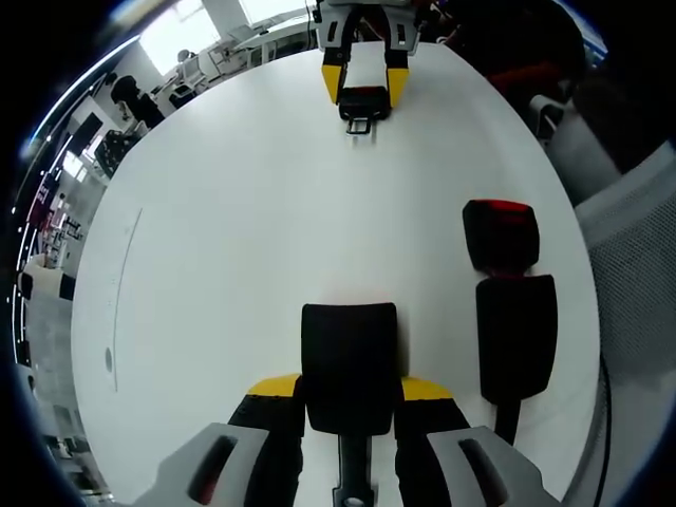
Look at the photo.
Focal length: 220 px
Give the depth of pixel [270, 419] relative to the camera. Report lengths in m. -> 0.062
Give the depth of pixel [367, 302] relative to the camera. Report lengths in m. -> 0.145
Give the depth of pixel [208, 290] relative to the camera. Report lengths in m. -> 0.168
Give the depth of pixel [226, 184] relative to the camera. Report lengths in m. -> 0.204
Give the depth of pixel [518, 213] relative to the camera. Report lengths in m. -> 0.113
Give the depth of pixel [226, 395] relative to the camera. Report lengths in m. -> 0.139
